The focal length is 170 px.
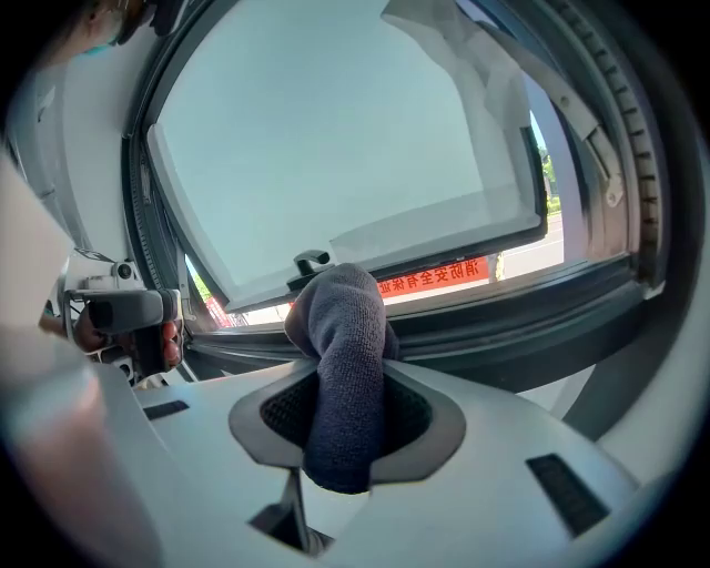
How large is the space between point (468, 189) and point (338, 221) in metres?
0.211

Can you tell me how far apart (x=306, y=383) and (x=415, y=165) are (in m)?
0.275

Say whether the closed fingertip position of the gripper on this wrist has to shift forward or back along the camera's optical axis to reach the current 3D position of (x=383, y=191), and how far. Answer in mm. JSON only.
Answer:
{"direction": "forward", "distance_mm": 130}

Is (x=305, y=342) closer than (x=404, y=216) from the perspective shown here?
Yes

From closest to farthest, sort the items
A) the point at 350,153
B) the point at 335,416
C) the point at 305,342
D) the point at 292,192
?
1. the point at 335,416
2. the point at 305,342
3. the point at 350,153
4. the point at 292,192

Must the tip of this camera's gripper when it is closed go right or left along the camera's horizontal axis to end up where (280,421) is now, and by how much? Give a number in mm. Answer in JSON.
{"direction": "left", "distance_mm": 27}

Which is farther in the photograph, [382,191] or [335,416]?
[382,191]

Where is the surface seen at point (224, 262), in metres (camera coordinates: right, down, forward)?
(-0.378, -0.051, 0.419)

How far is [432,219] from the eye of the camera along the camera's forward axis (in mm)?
236

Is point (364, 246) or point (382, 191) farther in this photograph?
point (364, 246)

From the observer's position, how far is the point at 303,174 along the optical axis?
0.835ft

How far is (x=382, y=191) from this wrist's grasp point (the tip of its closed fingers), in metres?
0.234

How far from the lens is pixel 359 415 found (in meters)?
0.069

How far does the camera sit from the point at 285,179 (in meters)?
0.266

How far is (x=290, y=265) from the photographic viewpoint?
355 millimetres

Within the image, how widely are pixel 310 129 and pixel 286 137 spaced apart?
0.154 ft

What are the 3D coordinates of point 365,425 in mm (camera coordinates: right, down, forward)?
(6, 72, 67)

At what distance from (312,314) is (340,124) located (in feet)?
0.899

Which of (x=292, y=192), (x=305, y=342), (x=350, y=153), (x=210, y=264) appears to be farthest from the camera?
(x=210, y=264)

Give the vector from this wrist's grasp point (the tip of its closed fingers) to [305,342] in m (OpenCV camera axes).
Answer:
(-0.027, -0.009, 0.005)

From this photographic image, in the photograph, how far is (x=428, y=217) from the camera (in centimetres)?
23.6

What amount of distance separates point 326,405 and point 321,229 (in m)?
0.276

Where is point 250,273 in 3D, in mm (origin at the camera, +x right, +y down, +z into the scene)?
(-277, -17, 406)

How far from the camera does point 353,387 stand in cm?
7.4

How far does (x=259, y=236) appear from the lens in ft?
1.126

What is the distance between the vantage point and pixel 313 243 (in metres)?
0.314

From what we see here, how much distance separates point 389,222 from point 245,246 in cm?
34.3
